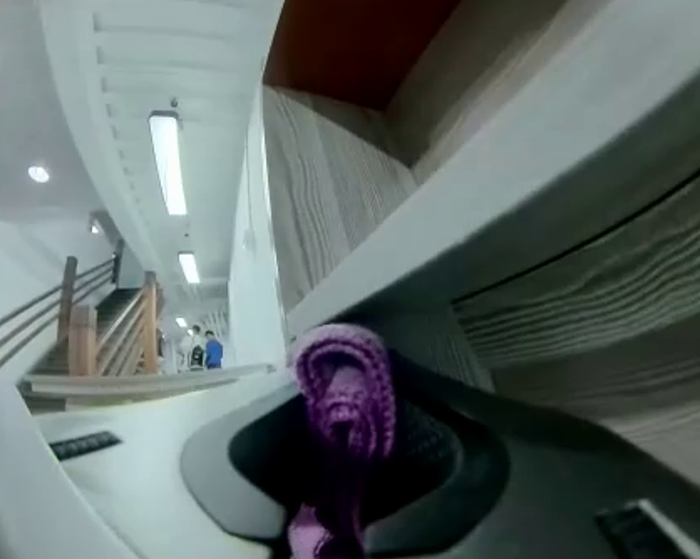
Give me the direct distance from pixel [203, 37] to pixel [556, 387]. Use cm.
202.9 centimeters.
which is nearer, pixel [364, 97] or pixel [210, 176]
Pixel [364, 97].
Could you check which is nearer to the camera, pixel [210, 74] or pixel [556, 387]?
Pixel [556, 387].
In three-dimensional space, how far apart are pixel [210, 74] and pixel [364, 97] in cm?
185.0 centimeters.
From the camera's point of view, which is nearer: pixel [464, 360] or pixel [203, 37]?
Pixel [464, 360].
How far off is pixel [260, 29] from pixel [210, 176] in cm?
149.0 centimeters.
